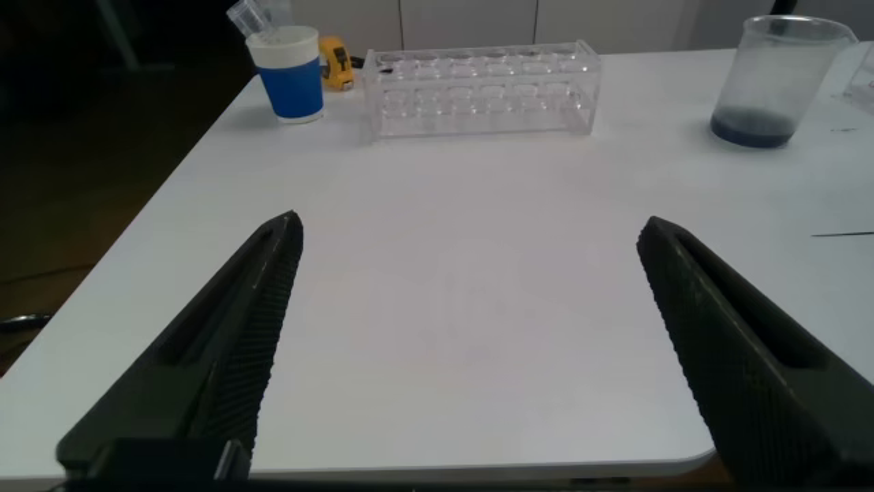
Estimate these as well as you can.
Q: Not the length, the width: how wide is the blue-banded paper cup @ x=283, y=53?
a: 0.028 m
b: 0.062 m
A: b
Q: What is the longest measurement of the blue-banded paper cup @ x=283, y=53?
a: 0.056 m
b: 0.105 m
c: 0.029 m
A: b
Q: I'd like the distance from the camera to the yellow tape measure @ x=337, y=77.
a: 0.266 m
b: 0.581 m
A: b
